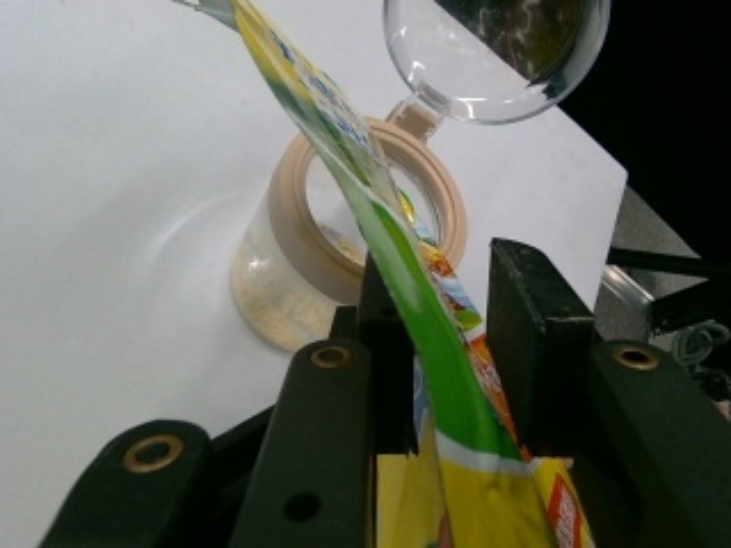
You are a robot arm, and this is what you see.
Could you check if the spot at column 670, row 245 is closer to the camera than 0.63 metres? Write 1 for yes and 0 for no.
0
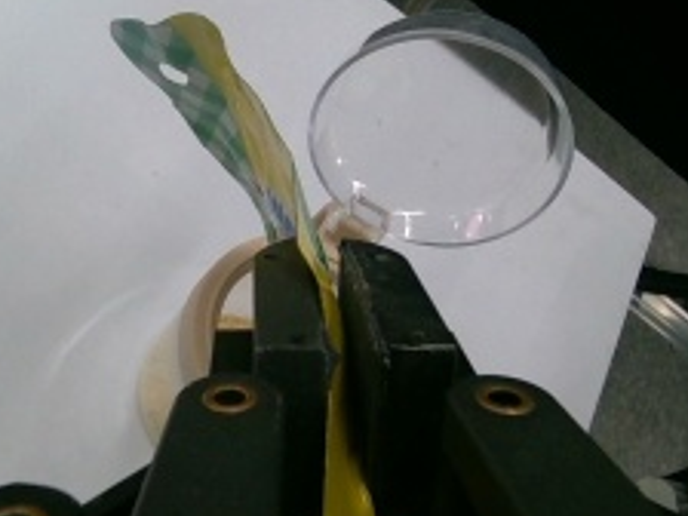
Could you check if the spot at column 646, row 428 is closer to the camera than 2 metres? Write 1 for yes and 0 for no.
1
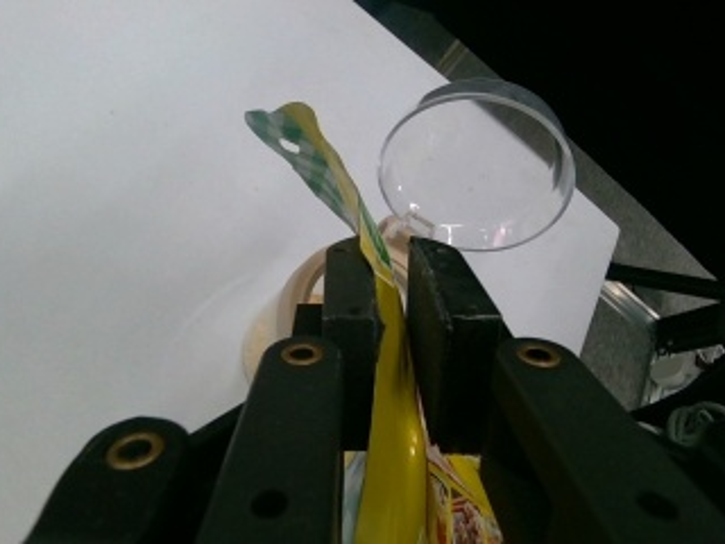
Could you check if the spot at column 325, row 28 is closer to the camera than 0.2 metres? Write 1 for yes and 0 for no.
0
